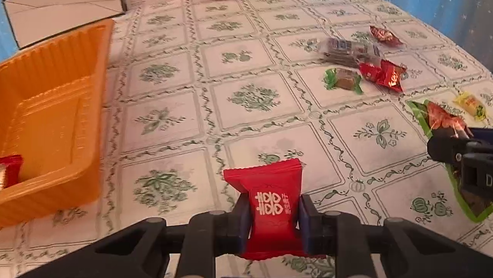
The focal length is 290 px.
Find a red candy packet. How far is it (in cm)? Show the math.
Position in the image: (270, 195)
Opposite edges: (262, 165), (271, 258)
Span in the image = sqrt((271 - 262)**2 + (258 - 165)**2) = 93 px
Physical span ~ 5.0 cm
Depth = focal length * physical span / span in the image = 290 * 5.0 / 93 = 15.6 cm
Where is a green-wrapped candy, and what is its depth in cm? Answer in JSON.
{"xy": [342, 79], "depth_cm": 30.5}
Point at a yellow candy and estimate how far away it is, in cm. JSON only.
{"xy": [472, 104], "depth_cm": 28.3}
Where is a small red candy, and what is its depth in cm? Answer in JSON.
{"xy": [384, 35], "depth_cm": 38.7}
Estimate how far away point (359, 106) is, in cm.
29.2
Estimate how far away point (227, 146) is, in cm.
25.2
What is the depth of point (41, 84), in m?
0.303
